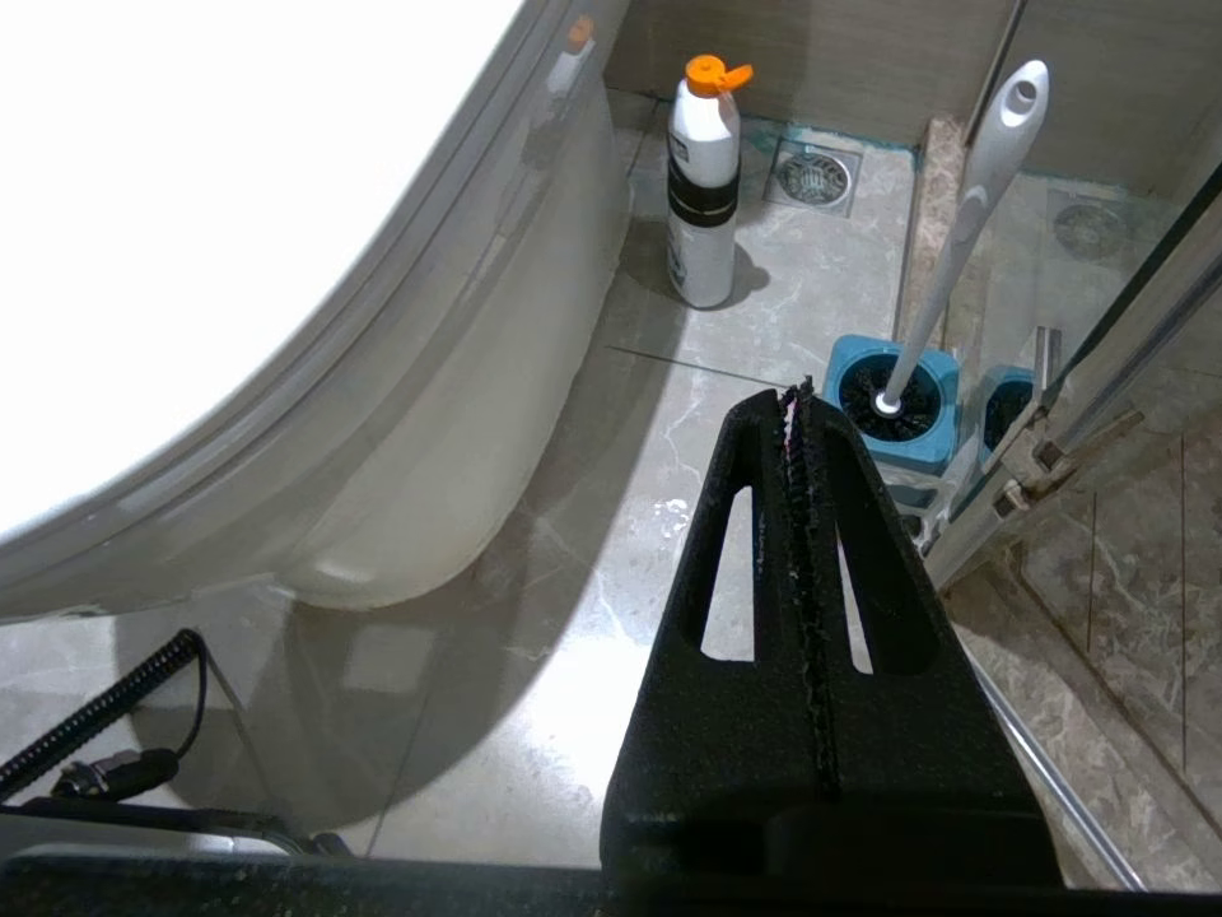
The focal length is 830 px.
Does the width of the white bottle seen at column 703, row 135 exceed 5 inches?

no

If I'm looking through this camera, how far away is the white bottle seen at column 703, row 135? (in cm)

63.5 centimeters

